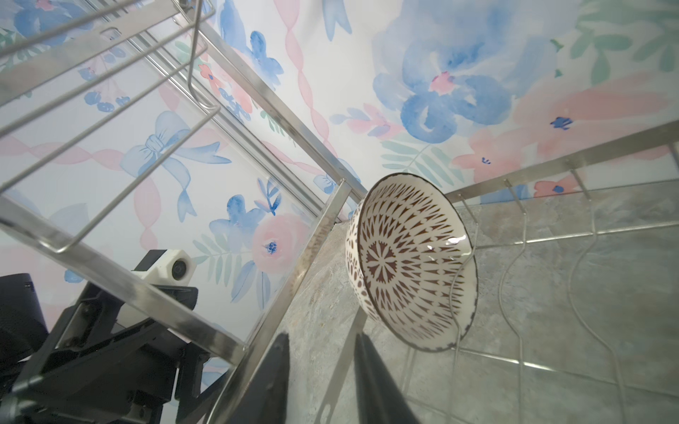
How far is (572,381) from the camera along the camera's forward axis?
0.145 meters

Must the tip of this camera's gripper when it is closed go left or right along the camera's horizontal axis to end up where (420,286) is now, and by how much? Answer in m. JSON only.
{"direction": "right", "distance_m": 0.079}

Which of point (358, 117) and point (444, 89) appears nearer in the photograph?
point (444, 89)

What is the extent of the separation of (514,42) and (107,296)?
1.120ft

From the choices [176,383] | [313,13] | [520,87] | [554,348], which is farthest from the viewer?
[313,13]

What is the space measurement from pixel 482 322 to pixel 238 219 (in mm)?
463

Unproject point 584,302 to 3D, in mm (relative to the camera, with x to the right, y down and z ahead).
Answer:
(179, 57, 162)

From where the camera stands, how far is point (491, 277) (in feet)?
0.720

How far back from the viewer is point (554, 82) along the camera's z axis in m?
0.182

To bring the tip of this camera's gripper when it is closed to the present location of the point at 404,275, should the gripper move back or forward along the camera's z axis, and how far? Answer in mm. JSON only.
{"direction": "forward", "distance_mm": 93}

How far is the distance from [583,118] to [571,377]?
0.177 metres

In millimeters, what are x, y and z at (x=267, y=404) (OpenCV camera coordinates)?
(-14, 46, 62)

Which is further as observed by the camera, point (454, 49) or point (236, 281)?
point (236, 281)

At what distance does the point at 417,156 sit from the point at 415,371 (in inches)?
9.02

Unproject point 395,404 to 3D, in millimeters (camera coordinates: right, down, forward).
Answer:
(19, 45, 60)

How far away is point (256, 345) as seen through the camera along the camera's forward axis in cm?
15.3

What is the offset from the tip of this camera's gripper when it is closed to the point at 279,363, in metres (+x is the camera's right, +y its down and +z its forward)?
(-0.012, -0.005, -0.018)

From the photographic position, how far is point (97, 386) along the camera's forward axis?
0.519 ft

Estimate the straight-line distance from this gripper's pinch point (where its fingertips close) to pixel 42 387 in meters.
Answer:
0.158

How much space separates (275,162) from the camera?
0.545m

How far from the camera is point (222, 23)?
1.107 feet

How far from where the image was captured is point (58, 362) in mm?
135

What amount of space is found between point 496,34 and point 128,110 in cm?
56.9

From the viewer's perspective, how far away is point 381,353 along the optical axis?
0.256 m

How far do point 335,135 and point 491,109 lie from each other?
0.208m

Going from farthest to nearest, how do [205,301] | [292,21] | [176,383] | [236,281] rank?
[236,281], [205,301], [292,21], [176,383]
